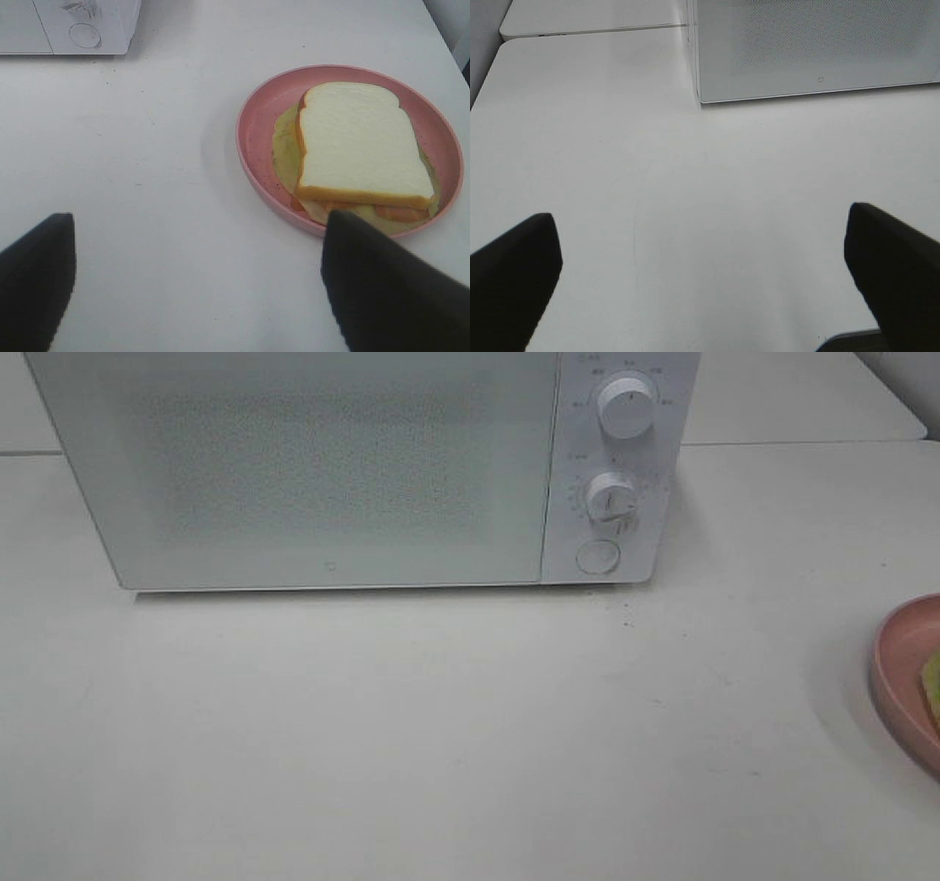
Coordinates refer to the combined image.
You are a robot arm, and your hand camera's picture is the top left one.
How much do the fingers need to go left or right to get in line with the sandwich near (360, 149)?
Right by 14.9 centimetres.
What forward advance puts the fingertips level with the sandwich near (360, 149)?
24.4 centimetres.
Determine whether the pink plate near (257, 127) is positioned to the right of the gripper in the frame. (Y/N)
Y.
